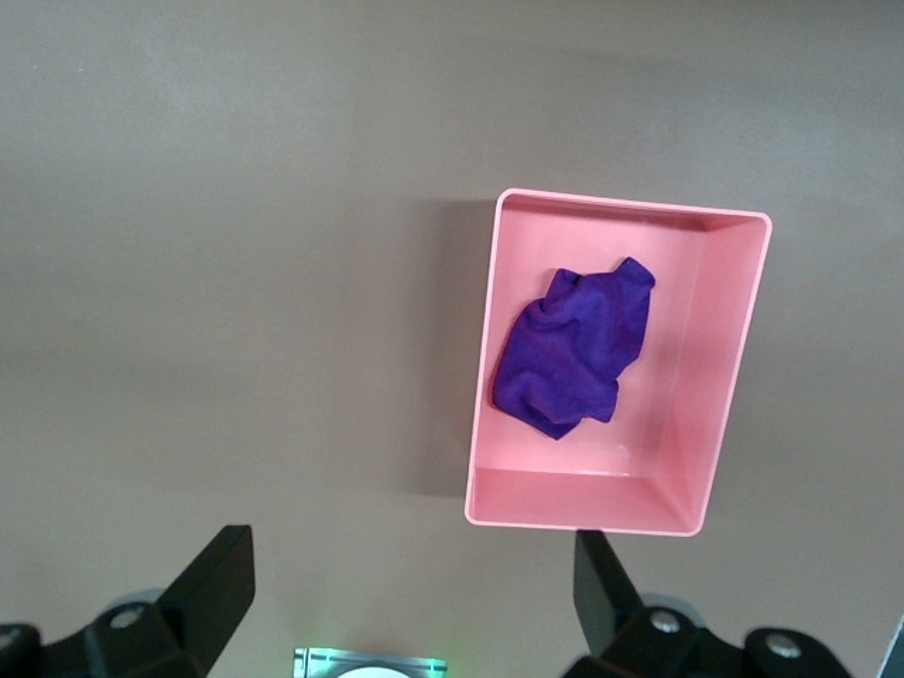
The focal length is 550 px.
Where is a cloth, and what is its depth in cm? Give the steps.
Position in the image: (575, 338)
Opposite edges: (538, 428), (605, 272)
Apparent size = sqrt((605 - 538)^2 + (428 - 272)^2) = 170 px
Physical size ≈ 18.0 cm
Distance = focal length * physical size / apparent size = 550 * 18.0 / 170 = 58.2 cm
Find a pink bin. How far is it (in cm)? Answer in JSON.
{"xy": [639, 472], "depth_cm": 63.4}
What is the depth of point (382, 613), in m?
0.678
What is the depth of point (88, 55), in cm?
50.8
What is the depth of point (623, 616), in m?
0.112
